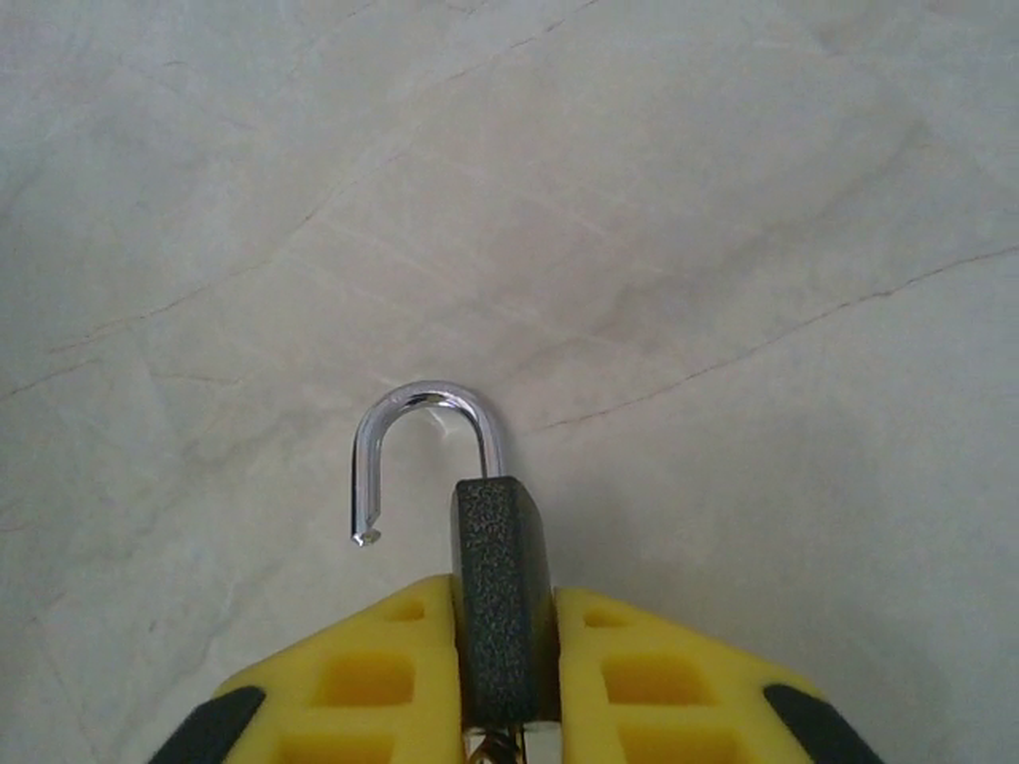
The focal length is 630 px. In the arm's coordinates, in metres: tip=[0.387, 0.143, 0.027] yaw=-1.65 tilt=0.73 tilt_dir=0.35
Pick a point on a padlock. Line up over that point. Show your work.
Padlock: pixel (505, 556)
Spot straight below the gripper: (544, 604)
Gap right in the image ≈ 0.006 m (measured in the arm's xy plane; from this camera angle, the point appears left of the landing spot)
Gap up in the image ≈ 0.011 m
Image right, in the arm's axes = (cos(yaw), sin(yaw)) = (cos(-1.65), sin(-1.65)) = (-0.079, -0.997)
Image up, in the arm's axes = (-sin(yaw), cos(yaw)) = (0.997, -0.079)
Move = gap right × image right + gap up × image up = 0.006 × (-0.079, -0.997) + 0.011 × (0.997, -0.079) = (0.010, -0.007) m
Target = tip + move = (0.387, 0.143) + (0.010, -0.007) = (0.397, 0.136) m
Length of the move = √(0.010² + (-0.007)²) = 0.012 m
Already lined up (within 0.02 m)? 0.012 < 0.02, so yes
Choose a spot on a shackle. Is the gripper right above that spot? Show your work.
Shackle: pixel (417, 417)
Spot straight below the gripper: (544, 604)
Gap right in the image ≈ -0.024 m
Gap up in the image ≈ 0.033 m
Image right, in the arm's axes = (cos(yaw), sin(yaw)) = (cos(-1.65), sin(-1.65)) = (-0.079, -0.997)
Image up, in the arm's axes = (-sin(yaw), cos(yaw)) = (0.997, -0.079)
Move = gap right × image right + gap up × image up = -0.024 × (-0.079, -0.997) + 0.033 × (0.997, -0.079) = (0.035, 0.021) m
Target = tip + move = (0.387, 0.143) + (0.035, 0.021) = (0.422, 0.164) m
Length of the move = √(0.035² + 0.021²) = 0.041 m
Lined up (within 0.02 m)? 0.041 ≥ 0.02, so no
